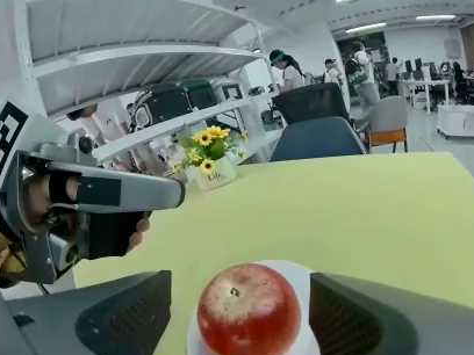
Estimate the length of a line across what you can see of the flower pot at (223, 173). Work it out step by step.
Actual size ≈ 11.7 cm
Edge pixels: (198, 182), (234, 166)
Size in pixels = √((234 − 198)² + (182 − 166)²) = 39 px
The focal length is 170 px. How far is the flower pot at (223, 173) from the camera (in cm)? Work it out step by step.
Depth = focal length × actual size / size in pixels = 170 × 11.7 / 39 = 51.0 cm
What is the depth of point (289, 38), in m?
3.928
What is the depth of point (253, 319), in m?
0.092
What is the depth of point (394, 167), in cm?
29.4
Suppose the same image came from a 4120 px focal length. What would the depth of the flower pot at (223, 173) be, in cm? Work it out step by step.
Depth = focal length × actual size / size in pixels = 4120 × 11.7 / 39 = 1236.0 cm
